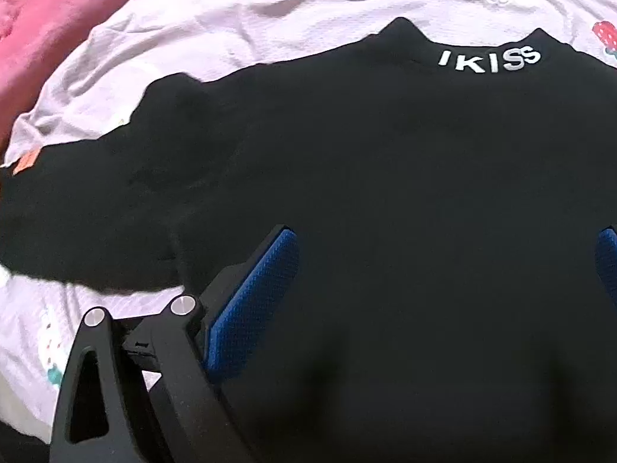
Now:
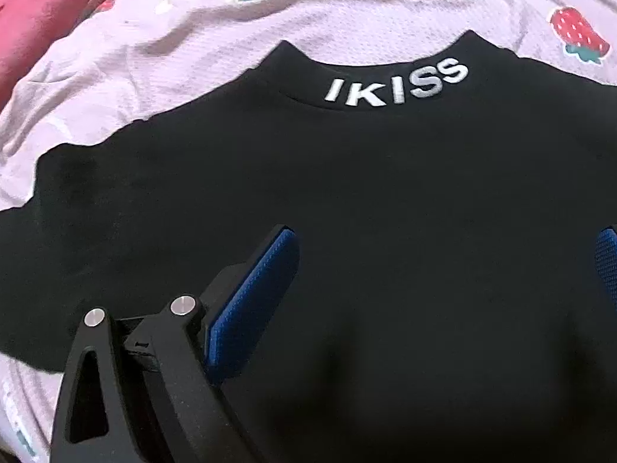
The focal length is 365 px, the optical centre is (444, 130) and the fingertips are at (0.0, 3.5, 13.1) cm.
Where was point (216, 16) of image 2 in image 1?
out of view
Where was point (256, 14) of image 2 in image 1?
out of view
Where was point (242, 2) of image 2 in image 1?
out of view
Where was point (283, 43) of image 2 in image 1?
[400, 18]
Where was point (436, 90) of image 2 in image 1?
[520, 66]
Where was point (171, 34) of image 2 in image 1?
[284, 0]
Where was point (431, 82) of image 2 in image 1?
[517, 60]
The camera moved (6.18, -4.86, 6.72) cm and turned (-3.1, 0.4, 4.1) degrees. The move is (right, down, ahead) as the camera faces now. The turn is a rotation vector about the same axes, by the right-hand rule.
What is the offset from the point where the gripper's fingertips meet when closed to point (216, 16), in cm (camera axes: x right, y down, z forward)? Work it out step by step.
Match in image 1: out of view, so can't triangulate
Depth ≈ 24.8 cm
Right of the camera ≈ -18.8 cm
Down from the camera ≈ -9.4 cm
From the fingertips = (right, down, depth) - fingertips = (-18.8, -9.4, 24.8) - (0.0, 3.5, 13.1) = (-18.8, -12.9, 11.7) cm
Between the fingers? no
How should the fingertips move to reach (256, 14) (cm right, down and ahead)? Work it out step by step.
Match in image 1: out of view, so can't triangulate
Depth ≈ 26.0 cm
Right of the camera ≈ -15.5 cm
Down from the camera ≈ -9.6 cm
From the fingertips = (right, down, depth) - fingertips = (-15.5, -9.6, 26.0) - (0.0, 3.5, 13.1) = (-15.5, -13.1, 12.9) cm
Between the fingers? no
